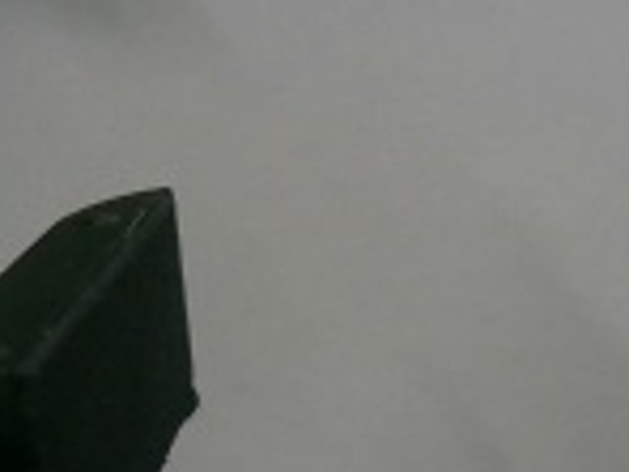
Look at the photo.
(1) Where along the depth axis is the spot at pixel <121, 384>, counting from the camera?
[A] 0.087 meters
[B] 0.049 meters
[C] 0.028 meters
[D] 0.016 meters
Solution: [A]
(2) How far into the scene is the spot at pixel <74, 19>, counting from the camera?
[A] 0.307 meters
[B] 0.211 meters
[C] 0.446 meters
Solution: [A]
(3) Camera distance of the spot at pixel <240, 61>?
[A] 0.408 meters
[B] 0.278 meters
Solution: [B]
